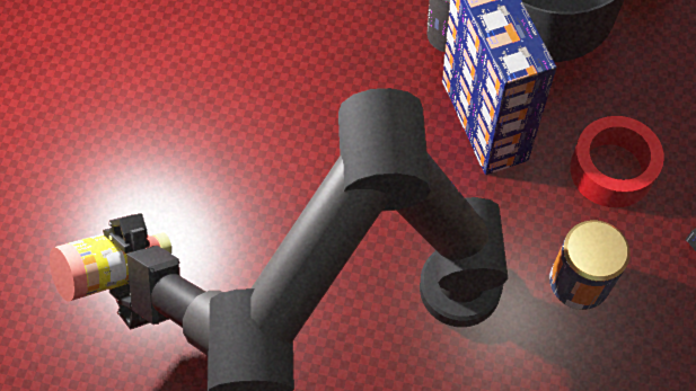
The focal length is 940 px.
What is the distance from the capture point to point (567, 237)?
1078 mm

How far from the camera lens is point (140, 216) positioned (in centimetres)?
98.1

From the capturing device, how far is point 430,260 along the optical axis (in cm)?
115.0

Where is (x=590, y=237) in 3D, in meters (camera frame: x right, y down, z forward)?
(0.276, 0.047, 1.075)

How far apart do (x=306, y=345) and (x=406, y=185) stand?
16.02 inches

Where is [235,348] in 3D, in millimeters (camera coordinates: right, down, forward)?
(-97, 131, 805)

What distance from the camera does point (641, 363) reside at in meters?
1.122

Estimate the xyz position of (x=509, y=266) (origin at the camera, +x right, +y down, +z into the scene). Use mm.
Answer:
(202, 89, 1180)

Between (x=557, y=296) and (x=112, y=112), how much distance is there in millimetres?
645

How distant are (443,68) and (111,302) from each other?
20.94 inches

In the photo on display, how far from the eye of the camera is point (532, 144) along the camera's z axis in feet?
3.940

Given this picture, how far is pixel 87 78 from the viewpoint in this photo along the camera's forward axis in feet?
4.340

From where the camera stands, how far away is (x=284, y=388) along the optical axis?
821 millimetres

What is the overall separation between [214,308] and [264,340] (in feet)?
0.192

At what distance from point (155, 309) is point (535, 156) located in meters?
0.559

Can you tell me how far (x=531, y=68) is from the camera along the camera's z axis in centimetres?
104.0

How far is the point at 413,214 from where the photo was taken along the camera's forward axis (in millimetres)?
888
